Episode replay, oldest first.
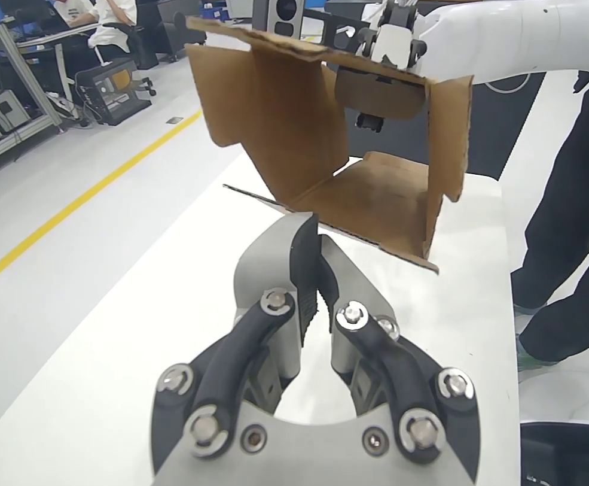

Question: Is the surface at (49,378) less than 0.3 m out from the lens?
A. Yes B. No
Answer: B

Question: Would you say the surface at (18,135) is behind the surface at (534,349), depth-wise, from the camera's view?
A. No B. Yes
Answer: B

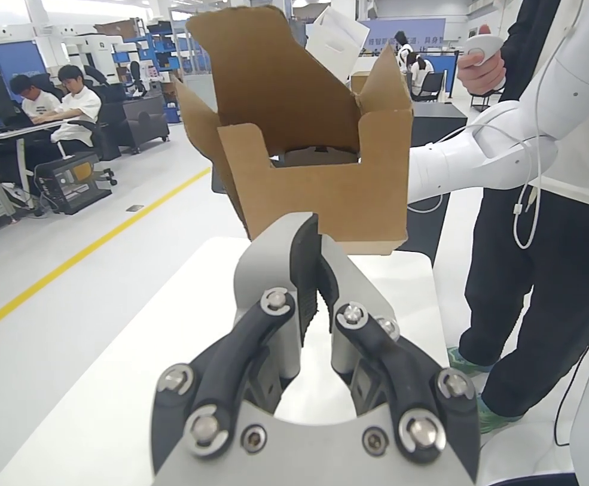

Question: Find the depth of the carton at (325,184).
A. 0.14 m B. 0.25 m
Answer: A

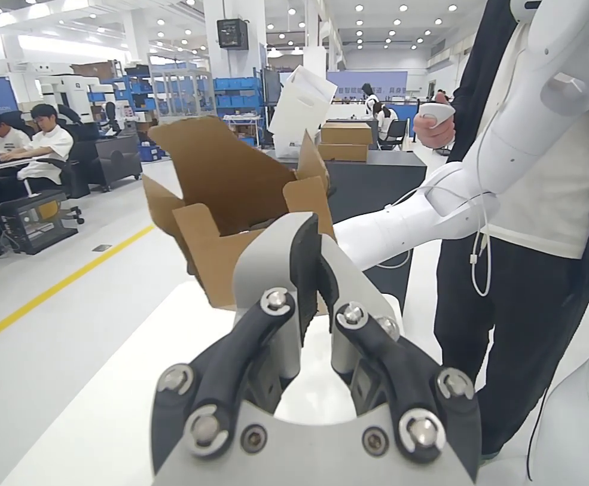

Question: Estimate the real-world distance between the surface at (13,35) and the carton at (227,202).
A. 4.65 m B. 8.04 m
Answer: B

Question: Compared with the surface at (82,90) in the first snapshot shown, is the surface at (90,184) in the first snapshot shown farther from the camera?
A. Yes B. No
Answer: B

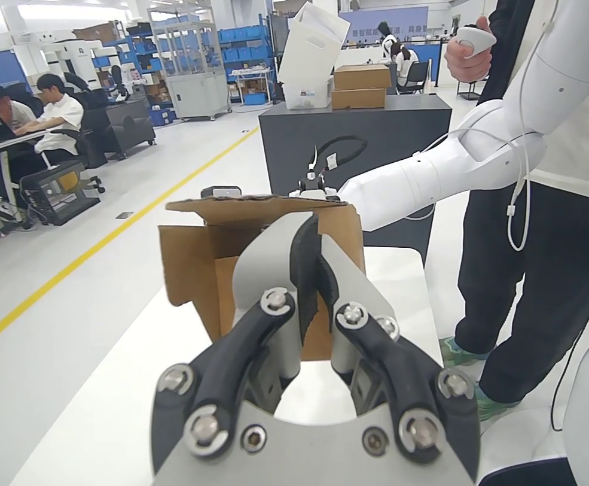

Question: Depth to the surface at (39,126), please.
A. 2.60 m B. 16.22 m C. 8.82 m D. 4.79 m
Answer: A

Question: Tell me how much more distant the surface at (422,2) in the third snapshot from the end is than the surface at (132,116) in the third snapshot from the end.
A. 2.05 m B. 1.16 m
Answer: A

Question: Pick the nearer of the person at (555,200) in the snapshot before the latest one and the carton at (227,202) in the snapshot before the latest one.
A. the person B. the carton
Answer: B

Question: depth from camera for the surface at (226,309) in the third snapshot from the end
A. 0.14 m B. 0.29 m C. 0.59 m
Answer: C

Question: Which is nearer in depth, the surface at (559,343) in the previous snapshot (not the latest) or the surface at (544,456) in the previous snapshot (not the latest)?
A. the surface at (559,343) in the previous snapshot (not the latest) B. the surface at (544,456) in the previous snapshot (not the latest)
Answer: B

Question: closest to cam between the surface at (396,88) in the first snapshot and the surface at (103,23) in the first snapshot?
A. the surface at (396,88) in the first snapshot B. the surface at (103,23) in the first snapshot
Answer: A

